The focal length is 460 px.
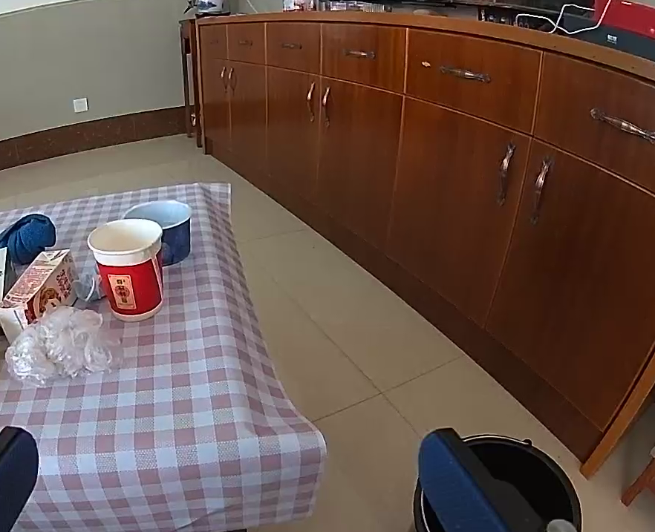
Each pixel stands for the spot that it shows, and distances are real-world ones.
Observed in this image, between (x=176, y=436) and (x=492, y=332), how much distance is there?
0.873 meters

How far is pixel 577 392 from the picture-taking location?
2.684ft

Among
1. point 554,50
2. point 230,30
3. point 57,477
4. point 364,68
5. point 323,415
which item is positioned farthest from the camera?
point 230,30

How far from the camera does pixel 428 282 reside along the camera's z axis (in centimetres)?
117.9

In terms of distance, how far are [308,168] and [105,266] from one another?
49.35 inches

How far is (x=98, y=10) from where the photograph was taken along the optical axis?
7.094ft

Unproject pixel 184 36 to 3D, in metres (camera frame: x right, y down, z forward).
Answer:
(-0.784, -1.397, 2.396)

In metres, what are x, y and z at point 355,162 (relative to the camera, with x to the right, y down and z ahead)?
(0.089, -0.302, 1.325)

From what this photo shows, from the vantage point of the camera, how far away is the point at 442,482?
0.098 metres

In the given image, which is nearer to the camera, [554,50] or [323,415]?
[554,50]

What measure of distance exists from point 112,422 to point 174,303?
0.518 feet

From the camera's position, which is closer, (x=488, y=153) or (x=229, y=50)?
(x=488, y=153)

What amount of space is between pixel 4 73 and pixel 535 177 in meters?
2.724

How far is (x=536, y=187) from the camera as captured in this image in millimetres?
822

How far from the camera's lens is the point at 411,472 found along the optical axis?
2.608 ft

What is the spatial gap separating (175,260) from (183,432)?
245 mm

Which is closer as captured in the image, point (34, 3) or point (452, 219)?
point (452, 219)

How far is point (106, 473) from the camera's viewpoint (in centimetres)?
26.7

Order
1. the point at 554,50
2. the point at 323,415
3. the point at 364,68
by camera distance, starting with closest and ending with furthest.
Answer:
the point at 554,50, the point at 323,415, the point at 364,68

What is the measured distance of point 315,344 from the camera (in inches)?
43.37

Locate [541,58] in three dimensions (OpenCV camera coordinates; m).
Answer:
(0.422, -0.388, 0.734)

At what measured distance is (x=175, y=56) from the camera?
256.0 cm

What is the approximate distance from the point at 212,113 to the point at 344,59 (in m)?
1.176
